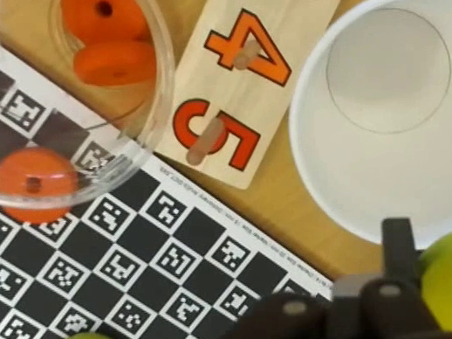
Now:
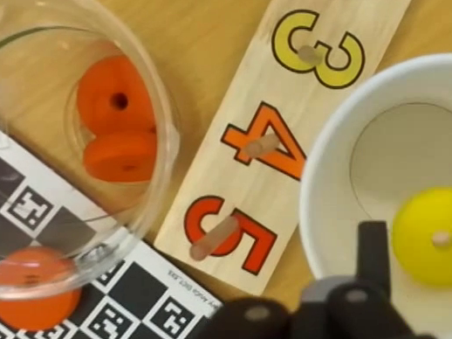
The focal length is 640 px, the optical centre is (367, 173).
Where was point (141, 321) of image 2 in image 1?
[138, 213]
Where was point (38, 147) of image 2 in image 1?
[27, 52]
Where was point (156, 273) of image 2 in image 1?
[149, 170]
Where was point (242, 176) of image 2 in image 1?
[225, 80]
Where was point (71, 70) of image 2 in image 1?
out of view
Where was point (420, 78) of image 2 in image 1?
[398, 3]
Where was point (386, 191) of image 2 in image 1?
[361, 93]
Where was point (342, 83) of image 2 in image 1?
out of view
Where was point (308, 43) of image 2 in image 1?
out of view
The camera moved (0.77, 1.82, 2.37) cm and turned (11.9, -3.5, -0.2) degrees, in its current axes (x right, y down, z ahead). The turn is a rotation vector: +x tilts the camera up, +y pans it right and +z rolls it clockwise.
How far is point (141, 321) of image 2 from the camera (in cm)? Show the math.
Same point in image 1: (138, 213)
Lens distortion: small
Without the rotation = (138, 213) rotated by (-11.9, 3.5, 0.2) degrees = (174, 347)
Parallax in x = 174 − 141 = 33 px
Pixels from centre = 174 − 367 = -193 px
Depth = (focal length × move right − pixels from centre × move ahead) / parallax = (640 × 0.77 − (-193) × 2.37) / 33 = (492.8 − (-457.41)) / 33 = 950.21 / 33 = 28.8 cm
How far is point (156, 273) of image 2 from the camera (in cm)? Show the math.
Same point in image 1: (149, 170)
Lens distortion: small
Without the rotation = (149, 170) rotated by (-11.9, 3.5, 0.2) degrees = (188, 303)
Parallax in x = 188 − 156 = 32 px
Pixels from centre = 188 − 367 = -179 px
Depth = (focal length × move right − pixels from centre × move ahead) / parallax = (640 × 0.77 − (-179) × 2.37) / 32 = (492.8 − (-424.23)) / 32 = 917.03 / 32 = 28.7 cm
